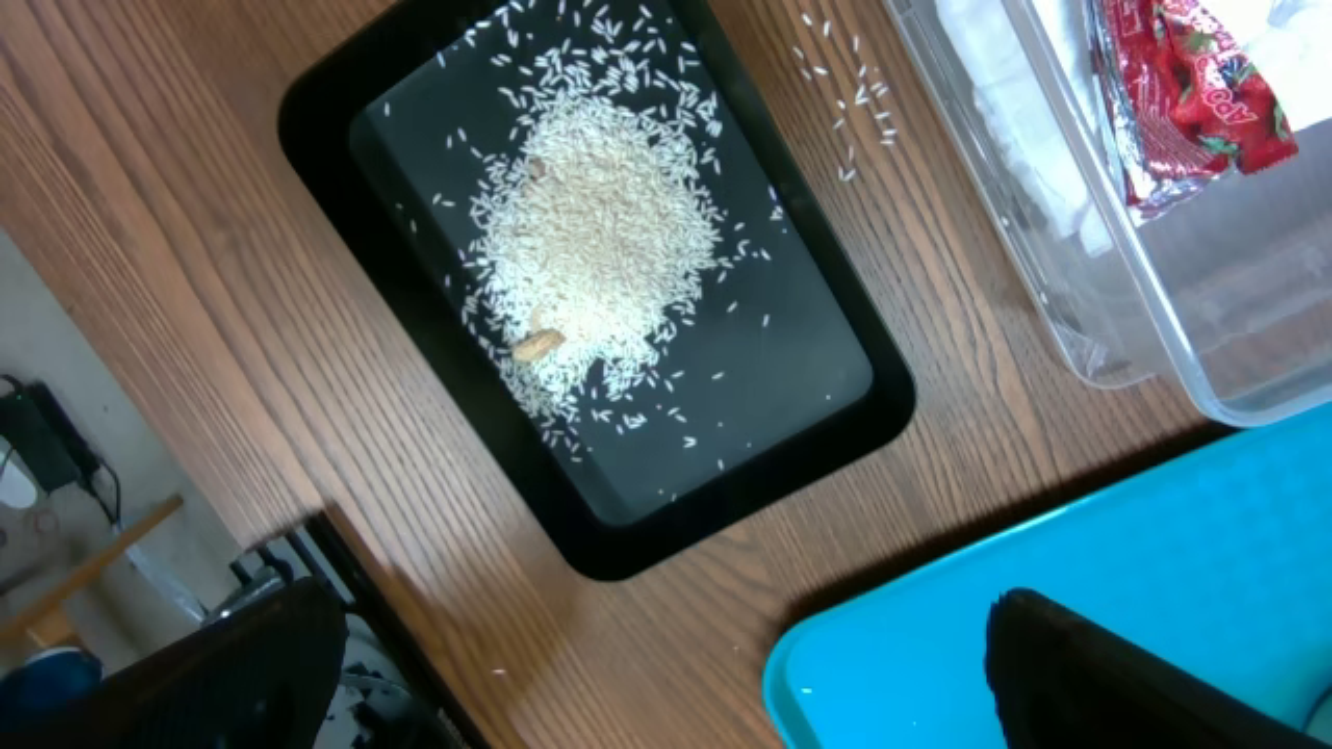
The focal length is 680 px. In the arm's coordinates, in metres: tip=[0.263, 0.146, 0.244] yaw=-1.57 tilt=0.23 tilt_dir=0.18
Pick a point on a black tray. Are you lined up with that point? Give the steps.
Black tray: pixel (812, 398)
Going straight down, the gripper lands at: (688, 330)
Gap right in the image ≈ 0.064 m
Gap up in the image ≈ -0.033 m
Image right, in the arm's axes = (cos(yaw), sin(yaw)) = (cos(-1.57), sin(-1.57)) = (0.001, -1.000)
Image up, in the arm's axes = (-sin(yaw), cos(yaw)) = (1.000, 0.001)
Move = gap right * image right + gap up * image up = 0.064 * (0.001, -1.000) + (-0.033) * (1.000, 0.001) = (-0.033, -0.064) m
New position = tip + move = (0.263, 0.146) + (-0.033, -0.064) = (0.230, 0.082) m
Length of the move = sqrt((-0.033)^2 + (-0.064)^2) = 0.072 m
Lined up (within 0.02 m)? 0.072 >= 0.02, so no
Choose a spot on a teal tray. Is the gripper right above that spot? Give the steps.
Teal tray: pixel (1187, 558)
Going straight down, the gripper lands at: (688, 330)
Gap right in the image ≈ 0.266 m
Gap up in the image ≈ -0.115 m
Image right, in the arm's axes = (cos(yaw), sin(yaw)) = (cos(-1.57), sin(-1.57)) = (0.001, -1.000)
Image up, in the arm's axes = (-sin(yaw), cos(yaw)) = (1.000, 0.001)
Move = gap right * image right + gap up * image up = 0.266 * (0.001, -1.000) + (-0.115) * (1.000, 0.001) = (-0.115, -0.266) m
New position = tip + move = (0.263, 0.146) + (-0.115, -0.266) = (0.148, -0.120) m
Length of the move = sqrt((-0.115)^2 + (-0.266)^2) = 0.290 m
Lined up (within 0.02 m)? 0.290 >= 0.02, so no
